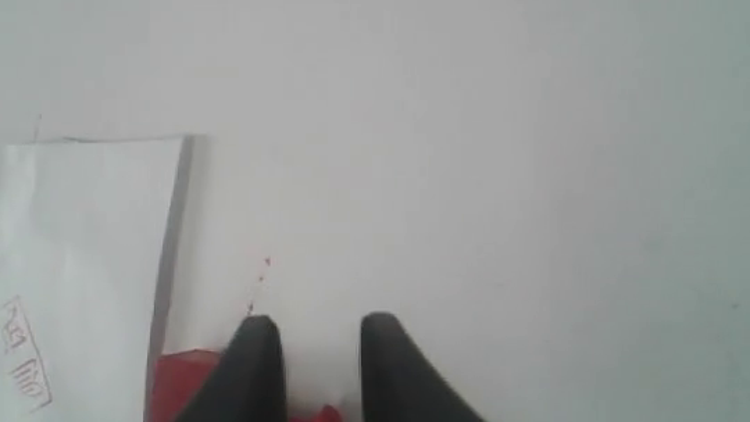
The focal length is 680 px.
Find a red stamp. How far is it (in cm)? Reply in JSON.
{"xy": [25, 371], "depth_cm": 24.0}
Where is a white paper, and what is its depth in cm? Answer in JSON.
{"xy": [38, 239], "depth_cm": 24.4}
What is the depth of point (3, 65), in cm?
27.3
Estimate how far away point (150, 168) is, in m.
0.226
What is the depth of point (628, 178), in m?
0.174
